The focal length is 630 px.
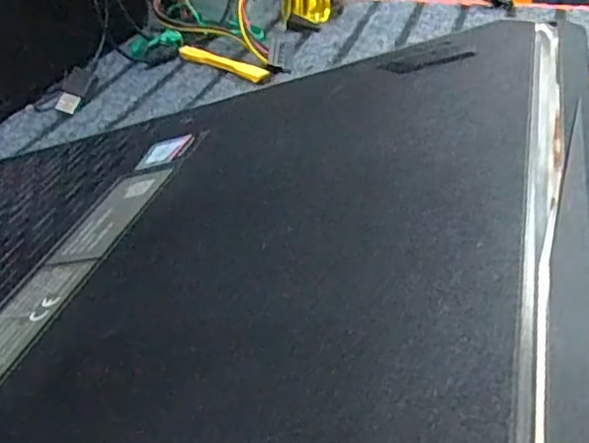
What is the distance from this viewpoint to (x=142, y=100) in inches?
15.56

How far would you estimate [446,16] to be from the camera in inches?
18.49

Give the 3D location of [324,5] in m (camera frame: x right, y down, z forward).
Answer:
(0.024, -0.170, 0.491)

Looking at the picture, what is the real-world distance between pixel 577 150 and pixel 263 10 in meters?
0.422

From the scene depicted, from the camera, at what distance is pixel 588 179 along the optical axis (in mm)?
112

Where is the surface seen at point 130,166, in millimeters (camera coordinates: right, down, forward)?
(-51, -17, 195)

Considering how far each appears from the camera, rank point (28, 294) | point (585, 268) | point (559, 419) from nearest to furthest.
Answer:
point (559, 419) < point (585, 268) < point (28, 294)

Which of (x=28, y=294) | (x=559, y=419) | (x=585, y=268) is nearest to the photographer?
(x=559, y=419)

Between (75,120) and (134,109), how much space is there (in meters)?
0.035

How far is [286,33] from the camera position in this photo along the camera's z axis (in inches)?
18.51

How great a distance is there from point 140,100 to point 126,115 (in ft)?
0.061

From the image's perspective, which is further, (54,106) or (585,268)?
(54,106)

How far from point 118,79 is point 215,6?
0.105 meters

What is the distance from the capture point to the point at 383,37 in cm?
45.0

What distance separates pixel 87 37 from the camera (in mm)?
416

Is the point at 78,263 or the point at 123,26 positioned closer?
the point at 78,263

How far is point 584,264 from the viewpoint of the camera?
0.318ft

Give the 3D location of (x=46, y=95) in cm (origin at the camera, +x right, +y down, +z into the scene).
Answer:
(-15.7, -8.0, 39.6)

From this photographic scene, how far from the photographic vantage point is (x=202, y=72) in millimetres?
420

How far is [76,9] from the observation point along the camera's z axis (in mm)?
407

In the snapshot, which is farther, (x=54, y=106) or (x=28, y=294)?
(x=54, y=106)

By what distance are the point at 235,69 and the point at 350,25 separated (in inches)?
4.52

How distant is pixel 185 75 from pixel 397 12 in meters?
0.179
